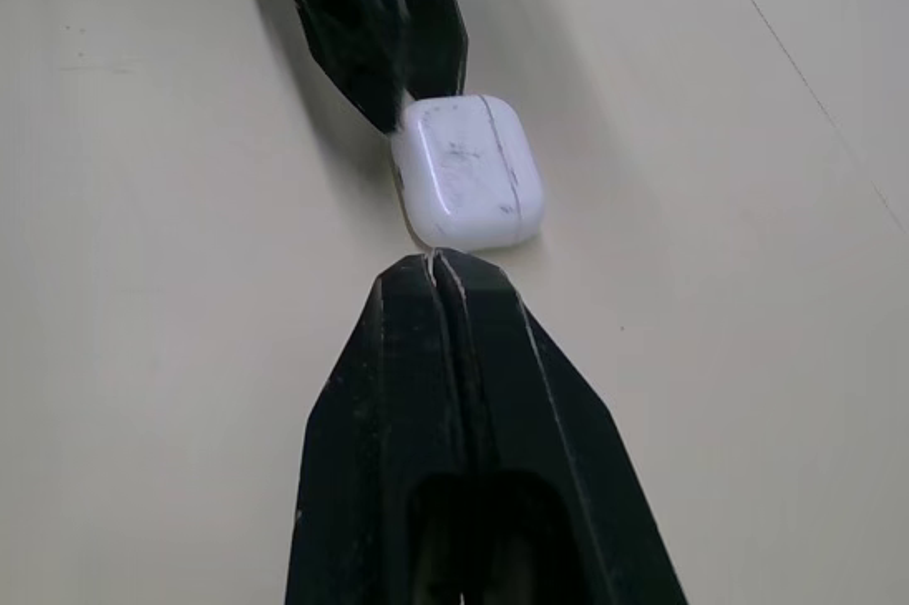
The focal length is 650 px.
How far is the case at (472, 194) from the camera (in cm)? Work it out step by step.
Real span ≈ 5.1 cm
Endpoints: (451, 96), (484, 249)
Span in the image = √((484 - 451)² + (249 - 96)²) = 157 px
Distance from the camera = focal length × real span / span in the image = 650 × 5.1 / 157 = 21.1 cm
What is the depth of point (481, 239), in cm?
20.0
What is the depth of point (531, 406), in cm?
6.4
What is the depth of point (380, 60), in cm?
18.4
